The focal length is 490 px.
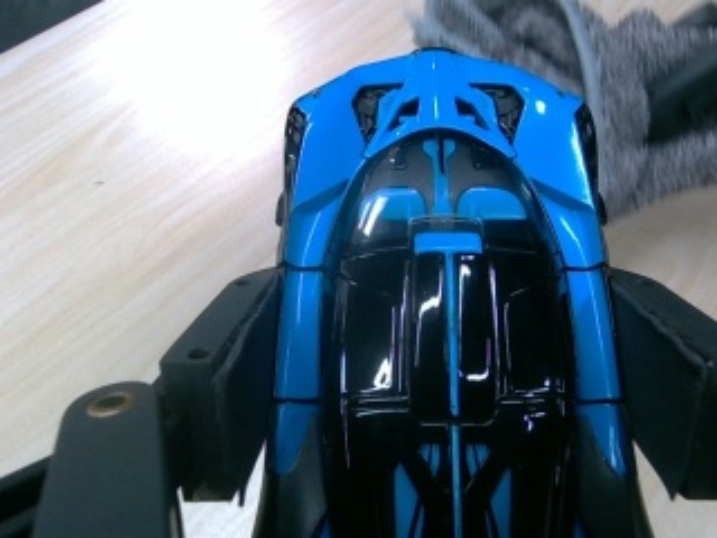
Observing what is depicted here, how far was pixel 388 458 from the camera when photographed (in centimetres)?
7.6

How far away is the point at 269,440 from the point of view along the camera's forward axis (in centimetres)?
8.0

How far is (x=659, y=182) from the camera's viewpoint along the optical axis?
0.166 m

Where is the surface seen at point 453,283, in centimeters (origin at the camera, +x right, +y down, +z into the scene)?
(1.6, 0.2, 7.9)

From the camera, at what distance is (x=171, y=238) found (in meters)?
0.239

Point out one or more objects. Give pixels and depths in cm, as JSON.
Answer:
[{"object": "blue toy car", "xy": [444, 258], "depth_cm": 8.0}]

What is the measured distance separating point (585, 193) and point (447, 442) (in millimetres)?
50

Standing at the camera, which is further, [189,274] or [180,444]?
[189,274]

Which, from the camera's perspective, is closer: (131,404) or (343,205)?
(131,404)

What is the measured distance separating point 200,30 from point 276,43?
5.1 cm

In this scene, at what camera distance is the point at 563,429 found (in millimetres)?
76

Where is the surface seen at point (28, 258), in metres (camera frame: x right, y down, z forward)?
(-0.156, -0.005, 0.239)

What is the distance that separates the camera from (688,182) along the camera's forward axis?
0.165 metres

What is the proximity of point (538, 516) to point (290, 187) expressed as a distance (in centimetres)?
7.0

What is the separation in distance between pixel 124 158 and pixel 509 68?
0.227 m

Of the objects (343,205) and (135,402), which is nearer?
(135,402)

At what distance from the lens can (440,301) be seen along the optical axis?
0.079 m

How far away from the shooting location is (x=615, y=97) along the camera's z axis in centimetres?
15.4
